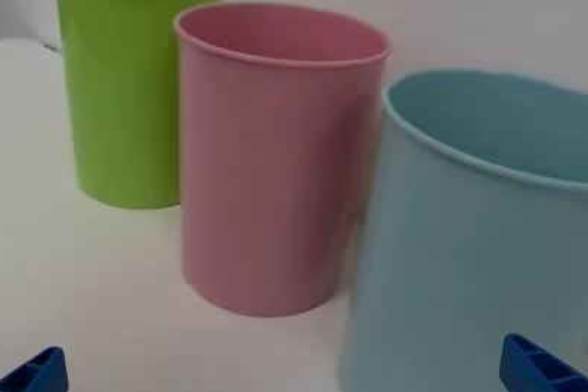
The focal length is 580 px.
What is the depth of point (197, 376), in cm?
42.6
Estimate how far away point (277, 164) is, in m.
0.41
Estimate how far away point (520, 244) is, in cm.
27.9
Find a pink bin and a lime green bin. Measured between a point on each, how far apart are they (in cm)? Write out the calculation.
Pink bin: pixel (275, 132), depth ≈ 39.6 cm
Lime green bin: pixel (120, 52), depth ≈ 52.1 cm
Difference in the image plane ≈ 16.4 cm
Depth difference = 52.1 - 39.6 = 12.5 cm
Total distance = √(difference in the image plane² + depth difference²) = √(16.4² + 12.5²) = 20.6 cm
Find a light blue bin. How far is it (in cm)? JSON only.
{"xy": [474, 210], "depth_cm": 27.9}
